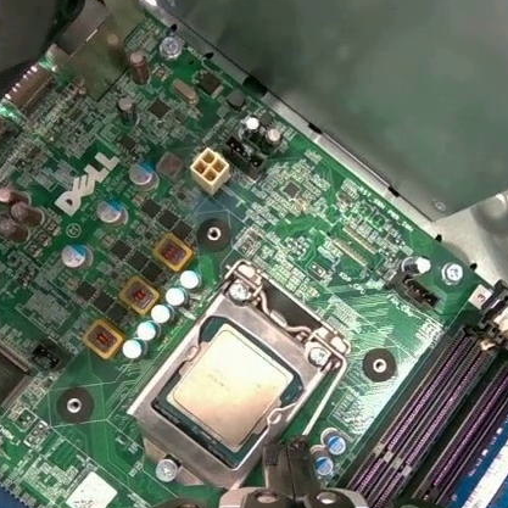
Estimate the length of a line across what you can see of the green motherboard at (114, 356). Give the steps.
True size ≈ 16.0 cm
Edge pixels: (11, 493), (290, 124)
Apparent size = √((290 - 11)² + (493 - 124)²) = 463 px
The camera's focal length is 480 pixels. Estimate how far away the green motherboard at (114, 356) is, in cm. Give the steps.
Depth = focal length · true size / apparent size = 480 · 16.0 / 463 = 16.6 cm
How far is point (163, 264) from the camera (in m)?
0.169
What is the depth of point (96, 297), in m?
0.166
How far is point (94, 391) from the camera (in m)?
0.164
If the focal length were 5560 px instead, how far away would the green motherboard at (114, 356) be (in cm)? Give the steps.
Depth = focal length · true size / apparent size = 5560 · 16.0 / 463 = 192.1 cm
